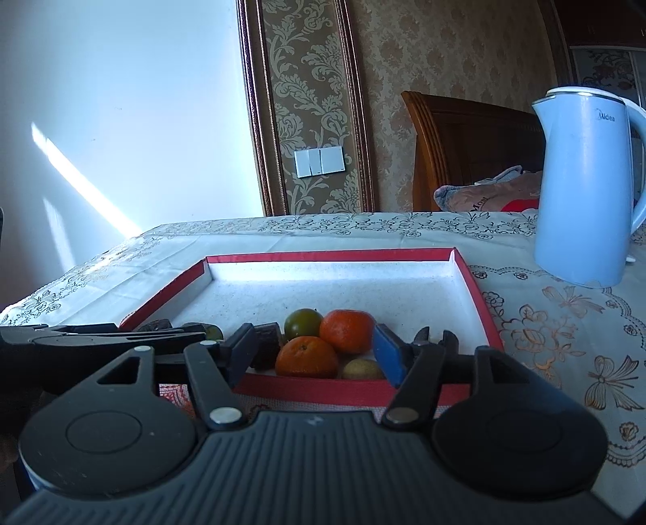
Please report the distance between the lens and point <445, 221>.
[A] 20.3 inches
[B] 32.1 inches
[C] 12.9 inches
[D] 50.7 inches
A
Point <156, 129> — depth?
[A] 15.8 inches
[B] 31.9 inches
B
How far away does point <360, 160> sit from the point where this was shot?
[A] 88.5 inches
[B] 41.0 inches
B
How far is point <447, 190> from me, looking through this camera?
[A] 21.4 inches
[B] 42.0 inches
B
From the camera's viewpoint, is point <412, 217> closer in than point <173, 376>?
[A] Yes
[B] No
B
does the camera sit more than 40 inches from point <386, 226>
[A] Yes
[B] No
B
